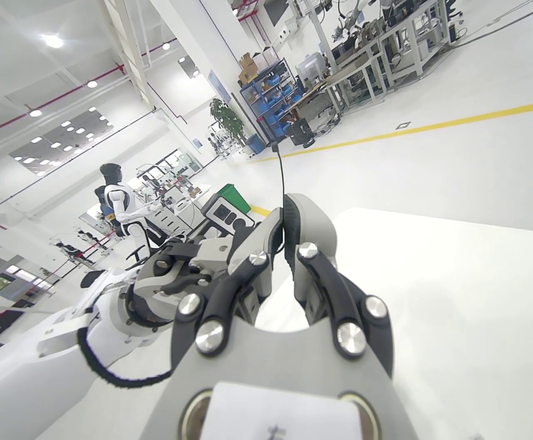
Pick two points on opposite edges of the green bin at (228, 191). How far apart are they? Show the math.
True size ≈ 49.8 cm
Edges: (223, 187), (250, 209)
Size in pixels = √((250 − 223)² + (209 − 187)²) = 35 px
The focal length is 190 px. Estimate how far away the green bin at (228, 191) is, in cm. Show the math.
Depth = focal length × true size / size in pixels = 190 × 49.8 / 35 = 270.3 cm
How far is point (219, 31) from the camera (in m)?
3.994
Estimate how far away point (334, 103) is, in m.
3.630
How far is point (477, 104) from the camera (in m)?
1.632
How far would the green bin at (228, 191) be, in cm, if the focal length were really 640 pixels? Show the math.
Depth = focal length × true size / size in pixels = 640 × 49.8 / 35 = 910.6 cm
